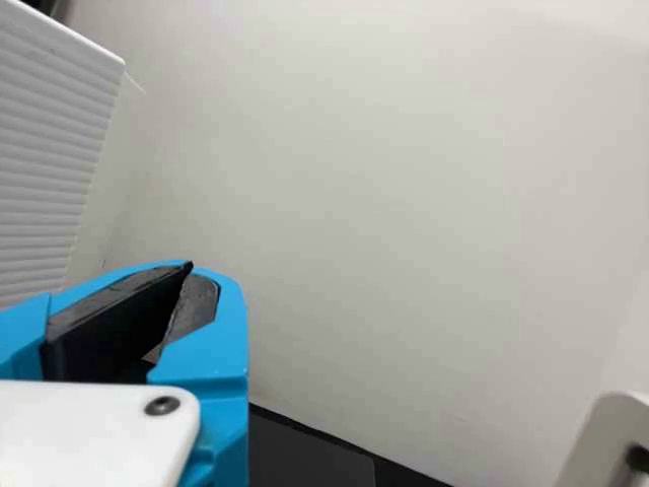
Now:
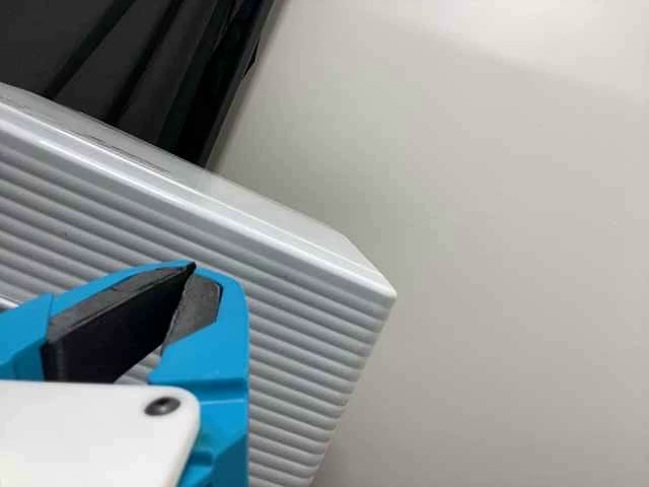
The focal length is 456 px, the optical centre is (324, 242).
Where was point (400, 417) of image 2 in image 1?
[257, 293]
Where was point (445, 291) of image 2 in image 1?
[287, 173]
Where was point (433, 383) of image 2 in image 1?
[284, 257]
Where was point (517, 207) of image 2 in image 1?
[343, 87]
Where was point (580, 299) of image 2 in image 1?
[400, 166]
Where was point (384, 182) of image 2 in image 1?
[221, 72]
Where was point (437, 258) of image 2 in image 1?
[277, 142]
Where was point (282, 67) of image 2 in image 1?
out of view
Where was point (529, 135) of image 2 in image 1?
[349, 16]
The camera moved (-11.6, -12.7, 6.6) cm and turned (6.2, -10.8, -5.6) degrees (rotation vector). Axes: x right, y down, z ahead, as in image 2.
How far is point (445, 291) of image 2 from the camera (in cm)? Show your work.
In image 1: (287, 173)
Lens distortion: small
Corrected for the turn = (287, 173) rotated by (-6.2, 10.8, 5.6) degrees = (378, 224)
Disparity in x = 378 - 445 = -67 px
Pixels from centre = 378 - 324 = 54 px
Depth = (focal length · move right - pixels from centre · move ahead) / disparity = (456 · (-11.6) - 54 · 6.6) / (-67) = (-5289.6 - 356.4) / (-67) = -5646 / (-67) = 84.3 cm
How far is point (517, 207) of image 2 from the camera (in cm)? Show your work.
In image 1: (343, 87)
Lens distortion: small
Corrected for the turn = (343, 87) rotated by (-6.2, 10.8, 5.6) degrees = (442, 144)
Disparity in x = 442 - 517 = -75 px
Pixels from centre = 442 - 324 = 118 px
Depth = (focal length · move right - pixels from centre · move ahead) / disparity = (456 · (-11.6) - 118 · 6.6) / (-75) = (-5289.6 - 778.8) / (-75) = -6068.4 / (-75) = 80.9 cm
